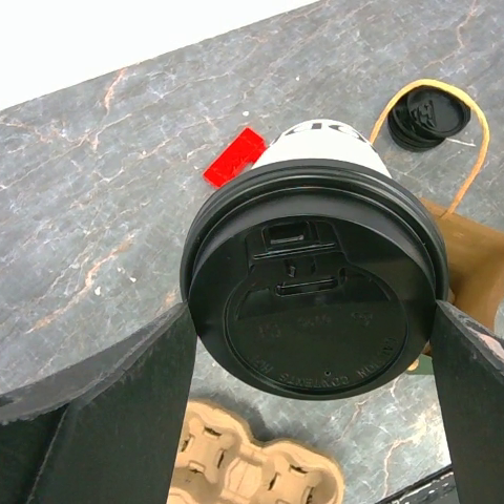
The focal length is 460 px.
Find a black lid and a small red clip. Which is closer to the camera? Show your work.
Black lid: pixel (316, 268), depth: about 12.8 cm
Small red clip: pixel (242, 152), depth: about 63.5 cm
Compare the depths: 12.8 < 63.5
Answer: black lid
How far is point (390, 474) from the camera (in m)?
0.549
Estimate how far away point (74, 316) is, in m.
0.587
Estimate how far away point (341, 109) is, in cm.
68.2
